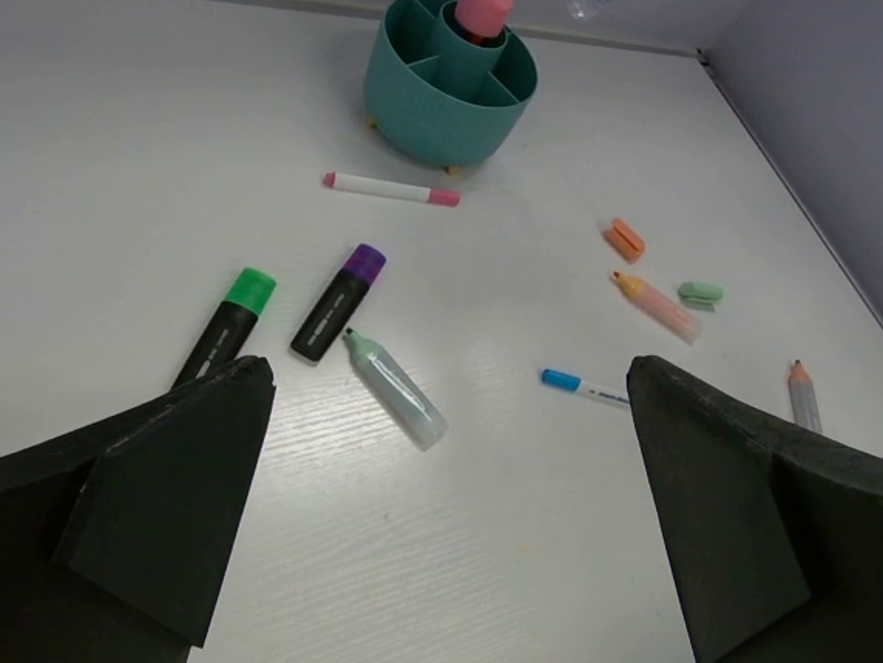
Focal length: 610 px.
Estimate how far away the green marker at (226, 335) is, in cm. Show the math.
Physical size: about 2.6 cm
Opposite edges: (207, 324), (242, 345)
Apparent size = sqrt((242 - 207)^2 + (345 - 324)^2) = 41 px
Depth = focal length * physical size / apparent size = 610 * 2.6 / 41 = 38.7 cm
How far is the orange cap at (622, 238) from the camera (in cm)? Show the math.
Physical size: about 4.0 cm
Opposite edges: (611, 226), (639, 255)
Apparent size = sqrt((639 - 611)^2 + (255 - 226)^2) = 40 px
Depth = focal length * physical size / apparent size = 610 * 4.0 / 40 = 61.0 cm
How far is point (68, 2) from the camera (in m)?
0.500
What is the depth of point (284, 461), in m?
0.381
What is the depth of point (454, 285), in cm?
50.7
